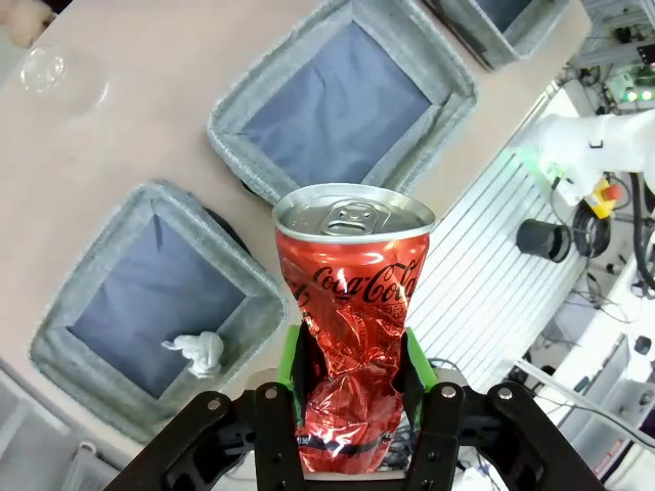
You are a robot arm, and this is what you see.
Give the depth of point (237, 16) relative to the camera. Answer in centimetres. 39.2cm
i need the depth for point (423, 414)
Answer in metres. 0.105m
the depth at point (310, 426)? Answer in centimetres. 13.4cm
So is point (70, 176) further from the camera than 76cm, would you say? No
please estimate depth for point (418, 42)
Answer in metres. 0.436m
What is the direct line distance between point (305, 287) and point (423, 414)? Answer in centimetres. 5.7cm
